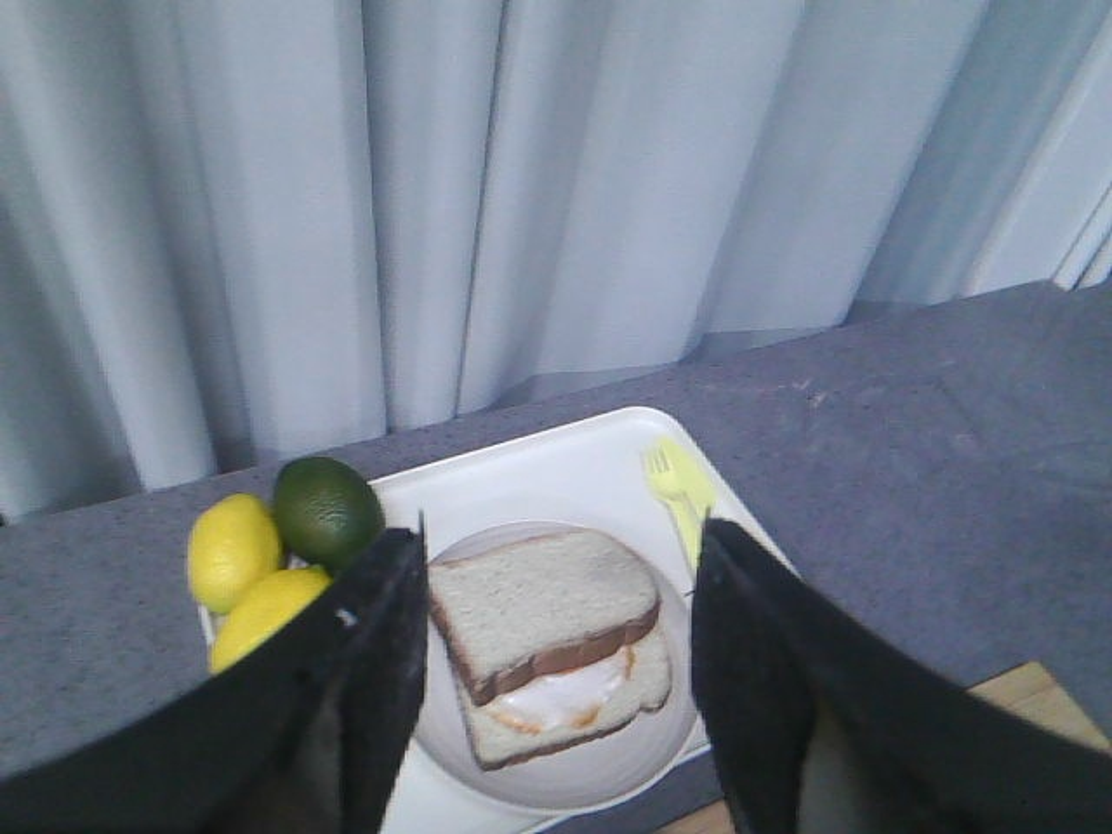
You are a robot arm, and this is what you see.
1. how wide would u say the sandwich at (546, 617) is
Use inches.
~5.1 in
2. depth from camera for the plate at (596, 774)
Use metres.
~0.494 m
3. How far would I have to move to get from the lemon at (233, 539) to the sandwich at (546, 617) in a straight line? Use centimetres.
~19.6 cm
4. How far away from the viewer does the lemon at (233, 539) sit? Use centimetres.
~52.1 cm
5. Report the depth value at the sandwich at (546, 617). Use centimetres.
~50.3 cm
